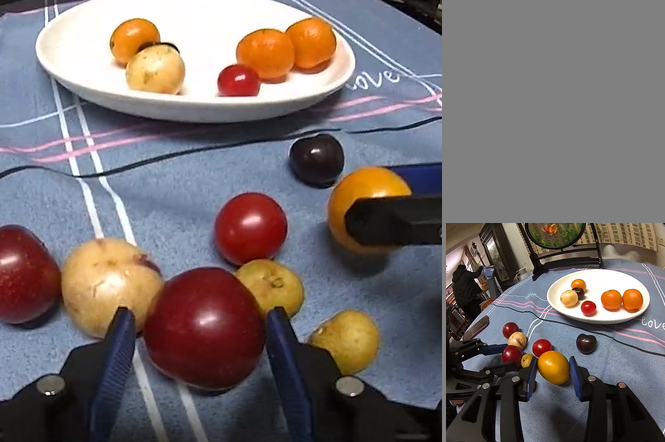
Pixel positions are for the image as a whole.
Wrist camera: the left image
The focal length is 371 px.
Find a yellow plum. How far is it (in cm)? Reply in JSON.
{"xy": [110, 286], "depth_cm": 12.6}
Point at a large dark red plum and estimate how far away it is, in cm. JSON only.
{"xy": [203, 328], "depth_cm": 10.6}
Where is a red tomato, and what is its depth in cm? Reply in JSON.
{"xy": [250, 229], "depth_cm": 15.0}
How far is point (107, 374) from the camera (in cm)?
8.5
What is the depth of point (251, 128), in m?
0.226
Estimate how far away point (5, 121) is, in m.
0.231
